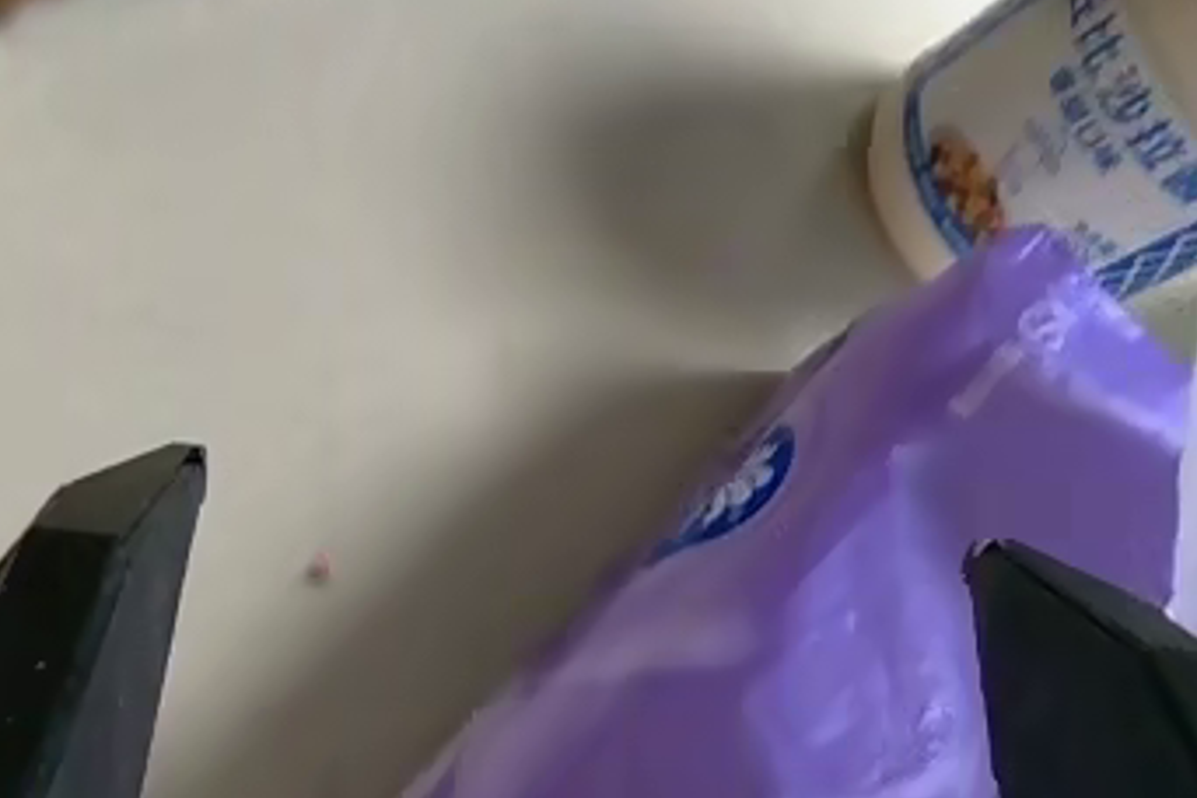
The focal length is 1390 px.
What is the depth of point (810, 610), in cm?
13.3
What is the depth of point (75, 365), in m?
0.17
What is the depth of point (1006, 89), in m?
0.21
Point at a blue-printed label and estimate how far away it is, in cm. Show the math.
Location: (1037, 120)
Edges: (990, 10), (1163, 278)
Apparent span = √((1163 − 990)² + (278 − 10)²) = 319 px
Actual span ≈ 5.0 cm
Distance from the camera = focal length × actual span ÷ apparent span = 1390 × 5.0 ÷ 319 = 21.8 cm
